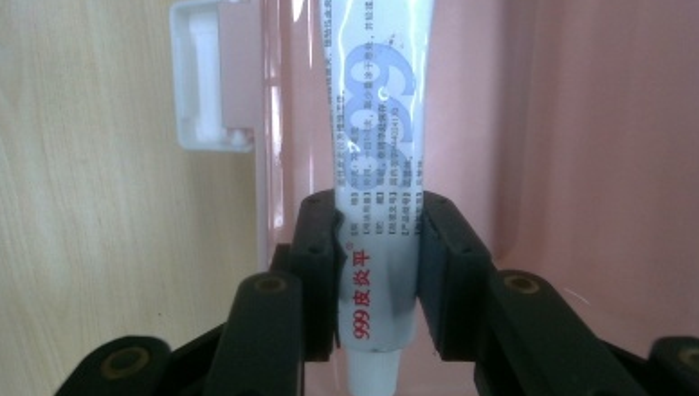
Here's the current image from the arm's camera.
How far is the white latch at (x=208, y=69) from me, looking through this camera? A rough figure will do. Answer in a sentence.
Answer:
Looking through the camera, the white latch at (x=208, y=69) is about 122 mm away.
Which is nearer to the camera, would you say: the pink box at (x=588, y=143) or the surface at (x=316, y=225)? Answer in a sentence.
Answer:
Looking at the pink box at (x=588, y=143) and the surface at (x=316, y=225), the camera sits closer to the surface at (x=316, y=225).
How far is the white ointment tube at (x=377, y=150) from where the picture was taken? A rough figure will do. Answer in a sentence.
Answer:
From the lens, the white ointment tube at (x=377, y=150) is about 78 mm away.
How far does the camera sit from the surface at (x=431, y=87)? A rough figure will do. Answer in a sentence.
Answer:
The z-distance from the camera to the surface at (x=431, y=87) is 233 mm.
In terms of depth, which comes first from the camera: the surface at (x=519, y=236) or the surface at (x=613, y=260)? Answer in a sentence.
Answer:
In the comparison between the surface at (x=519, y=236) and the surface at (x=613, y=260), the closer to the camera is the surface at (x=613, y=260).
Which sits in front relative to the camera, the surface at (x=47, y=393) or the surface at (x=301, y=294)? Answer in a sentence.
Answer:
Between the surface at (x=47, y=393) and the surface at (x=301, y=294), the one more in the foreground is the surface at (x=301, y=294).
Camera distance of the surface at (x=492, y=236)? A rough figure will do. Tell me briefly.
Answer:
The surface at (x=492, y=236) sits 261 mm from the camera.
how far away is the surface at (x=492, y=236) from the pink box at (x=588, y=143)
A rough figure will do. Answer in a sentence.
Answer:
The straight-line distance between the pink box at (x=588, y=143) and the surface at (x=492, y=236) is 84 mm.
